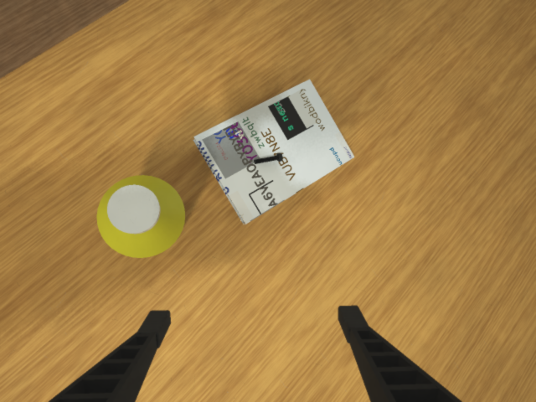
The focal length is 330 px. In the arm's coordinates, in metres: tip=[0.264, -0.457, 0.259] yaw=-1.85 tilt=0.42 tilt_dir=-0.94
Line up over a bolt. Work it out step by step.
Bolt: at (270, 159)
Going straight down, the gripper lands at: (204, 269)
Error right in the image ≈ 0.079 m
Error up in the image ≈ 0.132 m
Image right, in the arm's axes = (cos(yaw), sin(yaw)) = (cos(-1.85), sin(-1.85)) = (-0.276, -0.961)
Image up, in the arm's axes = (-sin(yaw), cos(yaw)) = (0.961, -0.276)
Move = error right × image right + error up × image up = 0.079 × (-0.276, -0.961) + 0.132 × (0.961, -0.276) = (0.105, -0.112) m
New position = tip + move = (0.264, -0.457) + (0.105, -0.112) = (0.369, -0.569) m
Length of the move = √(0.105² + (-0.112)²) = 0.154 m
Lined up already (within 0.02 m)? 0.154 ≥ 0.02, so no
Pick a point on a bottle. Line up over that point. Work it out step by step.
Bottle: at (141, 216)
Going straight down, the gripper lands at: (204, 269)
Error right in the image ≈ -0.055 m
Error up in the image ≈ 0.050 m
Image right, in the arm's axes = (cos(yaw), sin(yaw)) = (cos(-1.85), sin(-1.85)) = (-0.276, -0.961)
Image up, in the arm's axes = (-sin(yaw), cos(yaw)) = (0.961, -0.276)
Move = error right × image right + error up × image up = -0.055 × (-0.276, -0.961) + 0.050 × (0.961, -0.276) = (0.063, 0.039) m
New position = tip + move = (0.264, -0.457) + (0.063, 0.039) = (0.327, -0.418) m
Length of the move = √(0.063² + 0.039²) = 0.074 m
Lined up already (within 0.02 m)? 0.074 ≥ 0.02, so no
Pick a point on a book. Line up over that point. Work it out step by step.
Book: at (270, 135)
Going straight down, the gripper lands at: (204, 269)
Error right in the image ≈ 0.081 m
Error up in the image ≈ 0.166 m
Image right, in the arm's axes = (cos(yaw), sin(yaw)) = (cos(-1.85), sin(-1.85)) = (-0.276, -0.961)
Image up, in the arm's axes = (-sin(yaw), cos(yaw)) = (0.961, -0.276)
Move = error right × image right + error up × image up = 0.081 × (-0.276, -0.961) + 0.166 × (0.961, -0.276) = (0.137, -0.124) m
New position = tip + move = (0.264, -0.457) + (0.137, -0.124) = (0.401, -0.581) m
Length of the move = √(0.137² + (-0.124)²) = 0.185 m
Lined up already (within 0.02 m)? 0.185 ≥ 0.02, so no
